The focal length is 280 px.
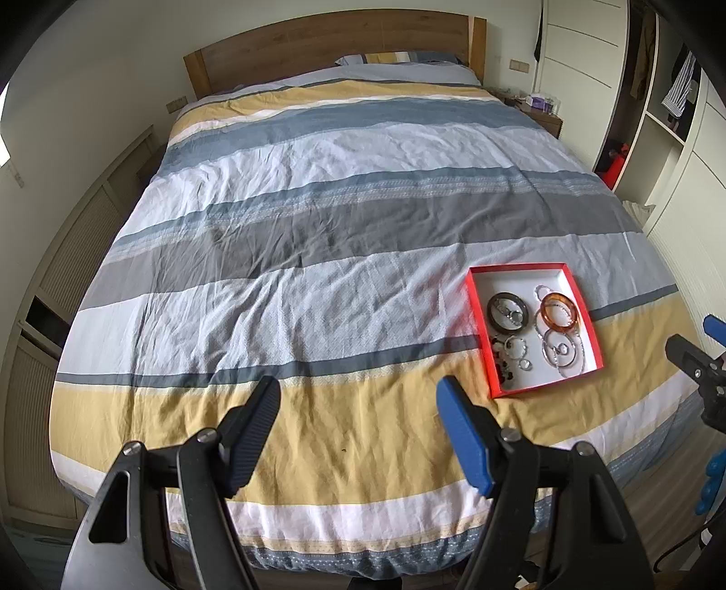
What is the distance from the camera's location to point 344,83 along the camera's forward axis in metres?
1.034

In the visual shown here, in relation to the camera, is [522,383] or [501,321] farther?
[501,321]

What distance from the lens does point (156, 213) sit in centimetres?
65.8

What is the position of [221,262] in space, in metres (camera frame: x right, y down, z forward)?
(-0.275, -0.087, 0.506)

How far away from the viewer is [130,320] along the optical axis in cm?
44.6

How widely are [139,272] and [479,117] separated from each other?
4.070 ft

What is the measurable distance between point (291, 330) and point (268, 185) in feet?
1.424

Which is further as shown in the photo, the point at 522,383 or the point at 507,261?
the point at 507,261

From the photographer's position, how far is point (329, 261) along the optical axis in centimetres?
48.8

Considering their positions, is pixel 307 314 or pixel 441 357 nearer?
pixel 441 357

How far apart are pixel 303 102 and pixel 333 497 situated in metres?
1.391

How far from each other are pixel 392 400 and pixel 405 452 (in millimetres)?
72

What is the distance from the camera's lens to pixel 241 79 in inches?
46.33

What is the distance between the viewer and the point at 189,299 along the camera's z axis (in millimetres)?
464

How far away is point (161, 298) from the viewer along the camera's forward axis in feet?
1.551

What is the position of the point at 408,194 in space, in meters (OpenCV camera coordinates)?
(0.108, -0.243, 0.573)

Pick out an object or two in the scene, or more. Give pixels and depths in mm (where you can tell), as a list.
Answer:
- amber bangle [559, 311]
- tray [480, 327]: 379 mm

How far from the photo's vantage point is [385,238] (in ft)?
1.661
